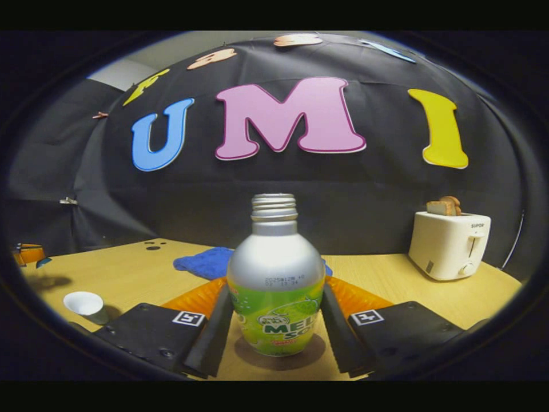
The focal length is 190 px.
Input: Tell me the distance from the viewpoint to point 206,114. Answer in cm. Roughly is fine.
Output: roughly 46 centimetres
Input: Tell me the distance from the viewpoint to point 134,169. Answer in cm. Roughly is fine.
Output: roughly 55 centimetres
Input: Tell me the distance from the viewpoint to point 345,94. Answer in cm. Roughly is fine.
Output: roughly 35 centimetres
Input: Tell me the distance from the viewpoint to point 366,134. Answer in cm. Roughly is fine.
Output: roughly 36 centimetres
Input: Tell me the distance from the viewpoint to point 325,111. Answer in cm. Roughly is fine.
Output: roughly 38 centimetres
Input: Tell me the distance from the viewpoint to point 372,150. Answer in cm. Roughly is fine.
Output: roughly 37 centimetres
